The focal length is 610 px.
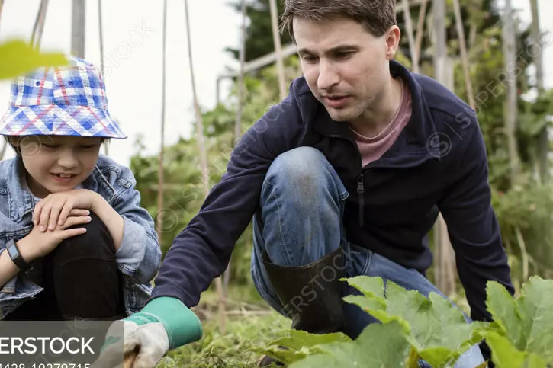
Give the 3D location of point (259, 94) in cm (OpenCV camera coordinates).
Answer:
(-11, -61, 415)

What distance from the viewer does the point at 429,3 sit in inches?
216

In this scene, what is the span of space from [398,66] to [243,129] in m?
2.04

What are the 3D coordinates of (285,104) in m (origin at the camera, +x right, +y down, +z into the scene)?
(0.03, -0.22, 1.65)

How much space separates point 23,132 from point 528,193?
2.65m

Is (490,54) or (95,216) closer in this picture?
(95,216)

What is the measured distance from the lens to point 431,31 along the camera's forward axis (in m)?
3.82

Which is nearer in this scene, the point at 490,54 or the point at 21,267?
the point at 21,267

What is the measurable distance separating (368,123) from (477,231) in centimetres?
41

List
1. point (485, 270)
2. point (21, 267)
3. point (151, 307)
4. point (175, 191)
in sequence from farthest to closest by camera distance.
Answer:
point (175, 191), point (485, 270), point (21, 267), point (151, 307)

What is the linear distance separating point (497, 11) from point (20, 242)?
445 cm

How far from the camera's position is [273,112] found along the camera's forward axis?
5.43ft

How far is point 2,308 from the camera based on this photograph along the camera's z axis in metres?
1.38

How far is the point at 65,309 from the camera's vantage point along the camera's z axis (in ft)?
4.46

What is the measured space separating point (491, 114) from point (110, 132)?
2.80m

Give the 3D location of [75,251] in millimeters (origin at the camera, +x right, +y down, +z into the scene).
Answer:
(-436, 146, 1335)

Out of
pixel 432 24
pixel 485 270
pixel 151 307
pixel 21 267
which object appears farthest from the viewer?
pixel 432 24

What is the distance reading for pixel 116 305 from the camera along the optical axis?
143 centimetres

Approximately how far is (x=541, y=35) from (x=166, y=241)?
2438mm

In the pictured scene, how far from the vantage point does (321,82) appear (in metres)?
1.43

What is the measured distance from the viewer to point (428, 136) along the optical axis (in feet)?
5.27

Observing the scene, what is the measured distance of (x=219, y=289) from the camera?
6.86 feet
